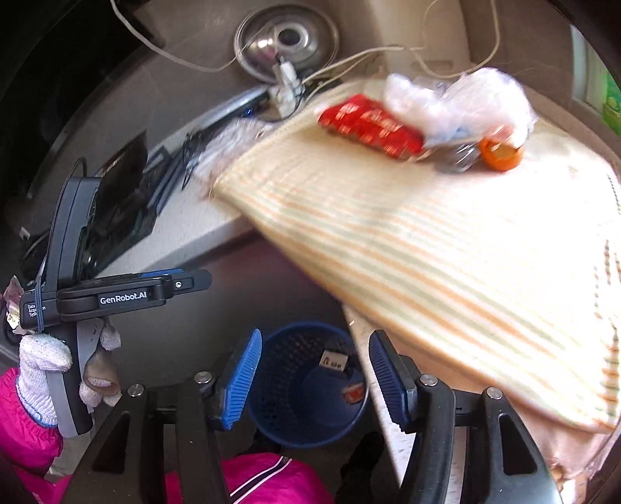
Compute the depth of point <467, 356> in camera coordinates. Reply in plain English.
111 mm.
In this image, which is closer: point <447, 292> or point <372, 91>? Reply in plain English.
Point <447, 292> is the nearer one.
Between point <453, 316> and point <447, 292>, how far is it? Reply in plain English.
Best guess: 16 mm.
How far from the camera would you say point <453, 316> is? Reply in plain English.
It's roughly 128 mm from the lens.
